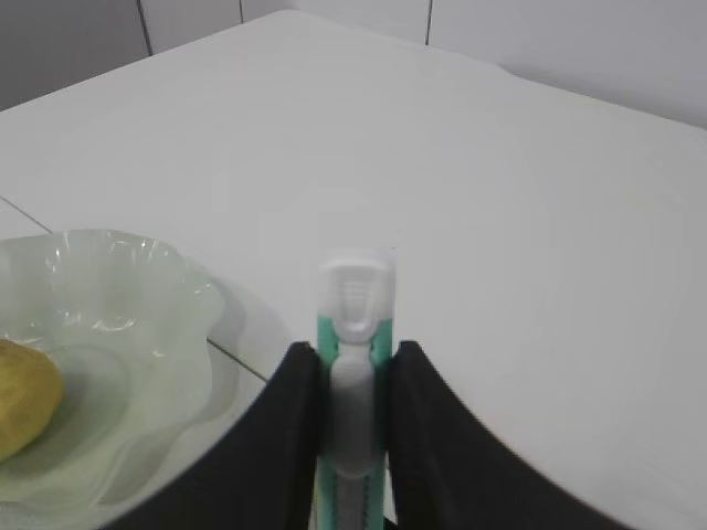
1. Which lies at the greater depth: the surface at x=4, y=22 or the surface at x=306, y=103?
the surface at x=4, y=22
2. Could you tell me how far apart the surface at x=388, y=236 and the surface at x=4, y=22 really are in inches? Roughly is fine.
37 inches
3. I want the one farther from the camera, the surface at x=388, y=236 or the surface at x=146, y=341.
the surface at x=388, y=236
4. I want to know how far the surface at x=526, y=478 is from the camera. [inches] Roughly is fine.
3 inches
